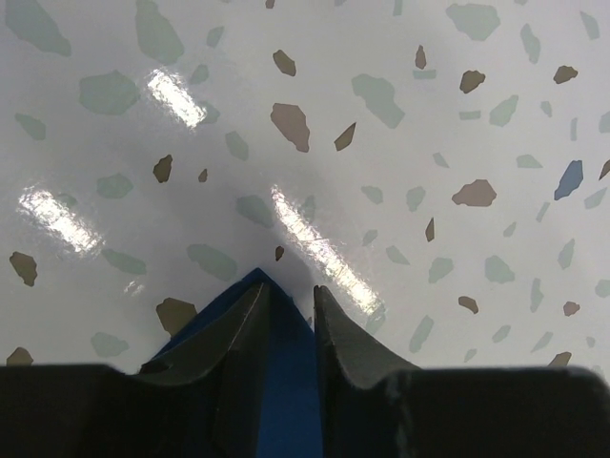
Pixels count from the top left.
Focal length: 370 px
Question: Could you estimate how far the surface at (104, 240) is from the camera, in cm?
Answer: approx. 13.5 cm

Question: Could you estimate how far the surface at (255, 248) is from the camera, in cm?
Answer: approx. 15.0 cm

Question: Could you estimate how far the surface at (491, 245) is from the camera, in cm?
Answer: approx. 17.7 cm

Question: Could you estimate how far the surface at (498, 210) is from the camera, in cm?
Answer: approx. 17.3 cm

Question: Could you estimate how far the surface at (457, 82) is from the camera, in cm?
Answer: approx. 15.5 cm

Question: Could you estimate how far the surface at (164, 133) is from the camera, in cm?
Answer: approx. 13.3 cm

